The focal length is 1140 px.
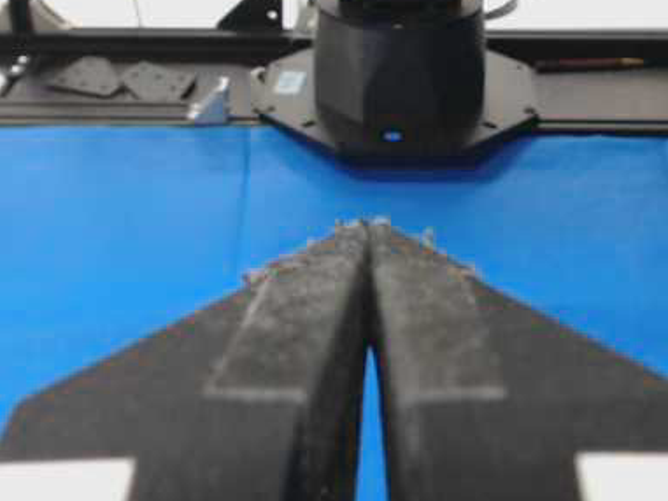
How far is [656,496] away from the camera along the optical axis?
0.077m

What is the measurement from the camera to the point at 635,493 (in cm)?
7.7

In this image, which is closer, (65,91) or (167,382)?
(167,382)

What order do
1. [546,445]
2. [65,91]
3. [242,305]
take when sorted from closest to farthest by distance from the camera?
[546,445] < [242,305] < [65,91]

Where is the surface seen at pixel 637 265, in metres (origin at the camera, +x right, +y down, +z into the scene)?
(0.161, 0.008, 0.600)

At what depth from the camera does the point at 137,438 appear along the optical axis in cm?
8.4

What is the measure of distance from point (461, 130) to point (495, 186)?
4.8cm

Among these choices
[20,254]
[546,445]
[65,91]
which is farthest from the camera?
[65,91]

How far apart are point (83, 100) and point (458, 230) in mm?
330

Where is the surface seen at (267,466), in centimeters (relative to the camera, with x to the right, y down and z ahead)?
(-0.5, 1.5, 8.2)

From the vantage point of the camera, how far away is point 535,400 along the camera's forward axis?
0.290 ft

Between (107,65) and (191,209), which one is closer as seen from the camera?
(191,209)

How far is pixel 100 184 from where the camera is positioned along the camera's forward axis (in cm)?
68.0

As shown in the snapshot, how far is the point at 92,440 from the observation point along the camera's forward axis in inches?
3.27

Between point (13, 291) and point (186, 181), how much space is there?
13.7 cm

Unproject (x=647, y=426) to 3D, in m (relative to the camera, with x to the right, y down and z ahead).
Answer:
(0.023, 0.013, 0.082)

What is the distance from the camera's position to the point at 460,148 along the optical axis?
683mm

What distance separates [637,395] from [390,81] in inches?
23.88

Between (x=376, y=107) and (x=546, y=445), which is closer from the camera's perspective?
(x=546, y=445)

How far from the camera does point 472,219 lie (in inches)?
25.29

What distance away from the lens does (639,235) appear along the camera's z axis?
626 mm

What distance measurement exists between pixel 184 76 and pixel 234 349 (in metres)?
0.768
